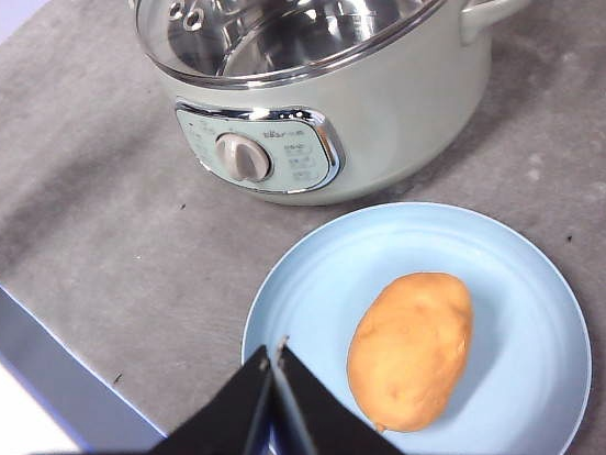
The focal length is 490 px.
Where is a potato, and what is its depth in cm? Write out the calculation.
Pixel: (410, 346)
Endpoints: (359, 324), (460, 374)
Span in pixels = sqrt((460 - 359)^2 + (374 - 324)^2) = 113 px
Actual span: about 5.9 cm
Depth = focal length * actual span / span in pixels = 490 * 5.9 / 113 = 25.6 cm
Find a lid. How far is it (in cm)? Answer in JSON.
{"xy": [210, 43], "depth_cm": 36.2}
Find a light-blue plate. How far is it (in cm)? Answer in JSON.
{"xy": [517, 406], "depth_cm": 28.1}
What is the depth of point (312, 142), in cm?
30.6
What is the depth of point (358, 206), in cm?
38.7
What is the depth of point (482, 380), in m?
0.29
